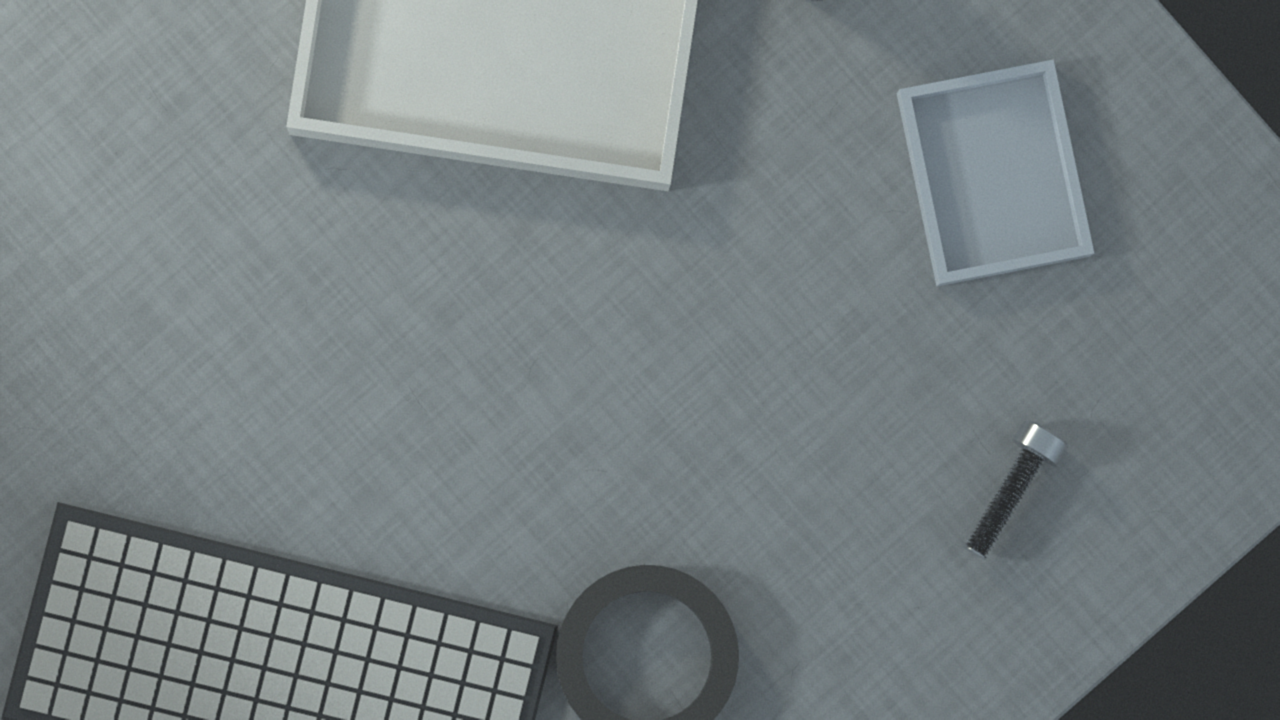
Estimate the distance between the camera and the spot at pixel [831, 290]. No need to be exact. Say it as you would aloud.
Seven feet.
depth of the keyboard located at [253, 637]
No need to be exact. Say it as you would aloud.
Seven feet.
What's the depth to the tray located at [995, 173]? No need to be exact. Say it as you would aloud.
Seven feet.
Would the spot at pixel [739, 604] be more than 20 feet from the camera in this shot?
No.
